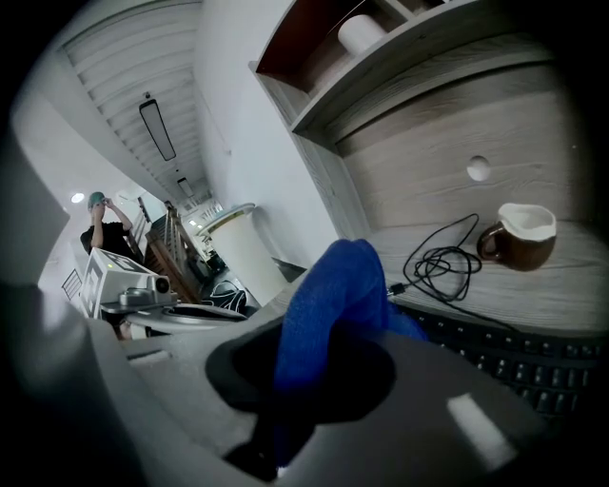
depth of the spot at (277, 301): 0.325 metres
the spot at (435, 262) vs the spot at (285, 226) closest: the spot at (435, 262)
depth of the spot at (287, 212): 0.937 metres
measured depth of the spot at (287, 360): 0.063 metres
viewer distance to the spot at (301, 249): 1.098 metres
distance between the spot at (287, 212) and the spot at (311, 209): 0.255 metres
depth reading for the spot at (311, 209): 0.733 metres
